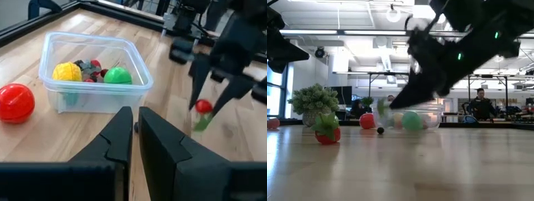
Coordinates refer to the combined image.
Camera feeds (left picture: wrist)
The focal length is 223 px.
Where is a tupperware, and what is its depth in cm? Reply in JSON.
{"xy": [139, 71], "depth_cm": 35.5}
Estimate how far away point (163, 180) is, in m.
0.068
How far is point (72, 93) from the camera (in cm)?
30.9
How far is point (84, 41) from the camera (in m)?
0.428
